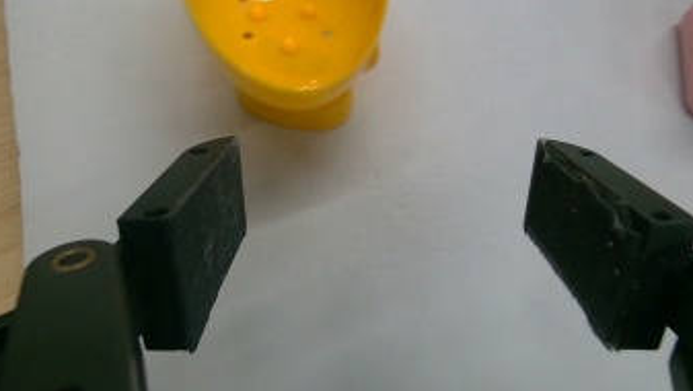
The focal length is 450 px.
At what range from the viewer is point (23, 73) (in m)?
0.182

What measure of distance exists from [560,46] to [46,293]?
0.805ft

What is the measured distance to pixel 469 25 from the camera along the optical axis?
226 millimetres

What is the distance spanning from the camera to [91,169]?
0.166m

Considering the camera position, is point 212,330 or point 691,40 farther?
point 691,40

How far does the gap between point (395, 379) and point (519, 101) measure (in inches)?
5.42

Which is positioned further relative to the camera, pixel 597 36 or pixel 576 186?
pixel 597 36

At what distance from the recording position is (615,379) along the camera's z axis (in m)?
0.157

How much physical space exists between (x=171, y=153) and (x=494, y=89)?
0.147m

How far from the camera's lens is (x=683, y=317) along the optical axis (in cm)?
7.1

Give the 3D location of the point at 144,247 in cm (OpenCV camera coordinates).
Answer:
(-3.3, 0.8, 7.3)

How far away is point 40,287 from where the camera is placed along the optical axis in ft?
0.218

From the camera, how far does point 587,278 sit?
85 millimetres

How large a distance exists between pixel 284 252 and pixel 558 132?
0.137 metres

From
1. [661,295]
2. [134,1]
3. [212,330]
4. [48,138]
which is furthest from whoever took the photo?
[134,1]

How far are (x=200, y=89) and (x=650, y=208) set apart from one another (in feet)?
0.549

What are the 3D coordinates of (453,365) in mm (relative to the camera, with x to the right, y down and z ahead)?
(36, 58, 152)

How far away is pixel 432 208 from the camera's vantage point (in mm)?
177

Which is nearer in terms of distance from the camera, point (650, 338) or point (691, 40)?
point (650, 338)

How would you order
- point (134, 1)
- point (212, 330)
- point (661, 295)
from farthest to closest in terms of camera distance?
point (134, 1) > point (212, 330) > point (661, 295)

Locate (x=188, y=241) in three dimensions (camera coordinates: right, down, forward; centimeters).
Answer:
(-2.7, 0.8, 7.8)

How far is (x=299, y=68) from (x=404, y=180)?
0.060m

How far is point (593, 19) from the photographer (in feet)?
0.799
